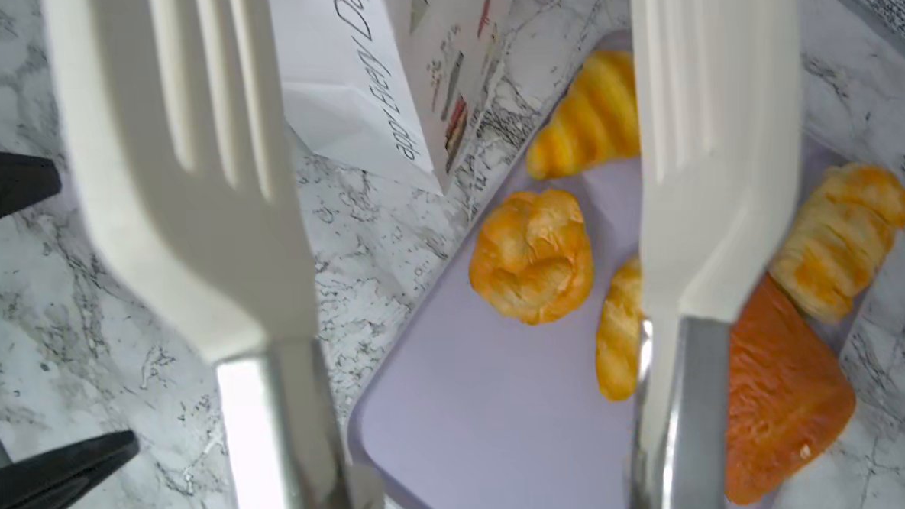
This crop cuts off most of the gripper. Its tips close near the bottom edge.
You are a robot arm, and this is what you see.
How far away is the striped yellow croissant near <592, 134> from the hand's fingertips? Answer: 30.4 cm
